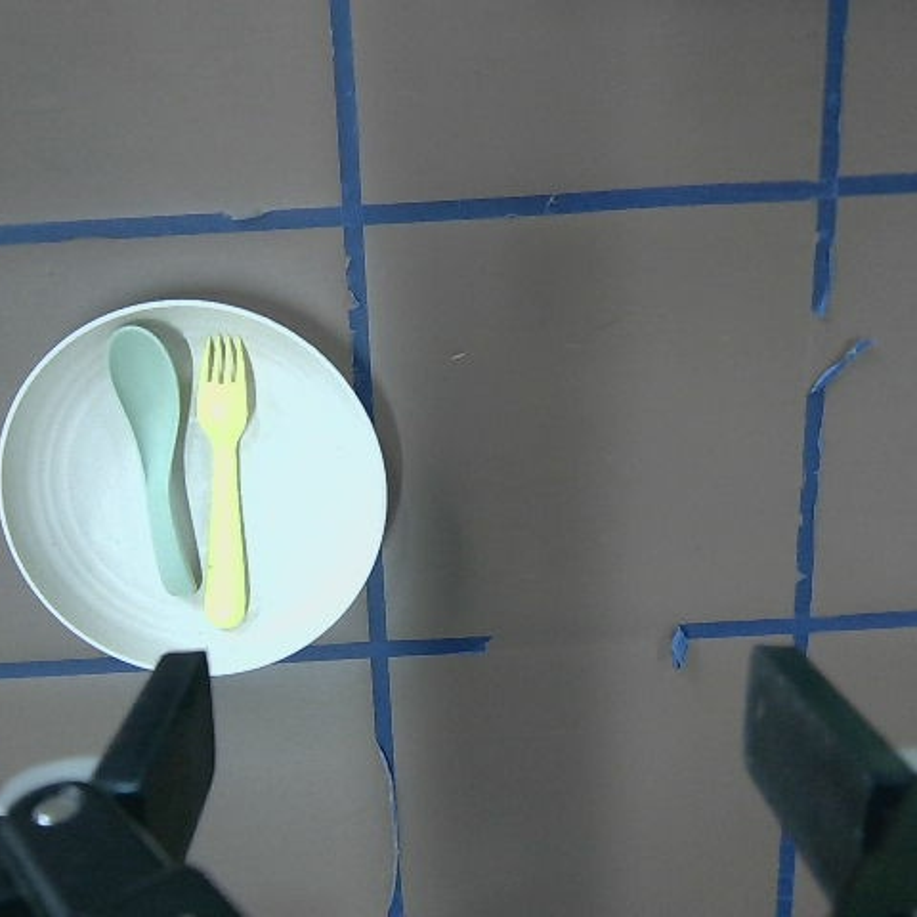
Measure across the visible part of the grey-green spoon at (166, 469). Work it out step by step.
Actual span: about 14.2 cm
Opposite edges: (132, 326), (195, 588)
Apparent span = sqrt((195 - 132)^2 + (588 - 326)^2) = 269 px
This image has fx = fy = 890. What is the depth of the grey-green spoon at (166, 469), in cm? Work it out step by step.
Distance = focal length * actual span / apparent span = 890 * 14.2 / 269 = 47.0 cm
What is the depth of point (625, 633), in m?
0.505
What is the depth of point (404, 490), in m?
0.486
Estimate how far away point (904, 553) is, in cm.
49.6
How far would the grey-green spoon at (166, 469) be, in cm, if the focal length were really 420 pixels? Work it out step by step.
Distance = focal length * actual span / apparent span = 420 * 14.2 / 269 = 22.2 cm
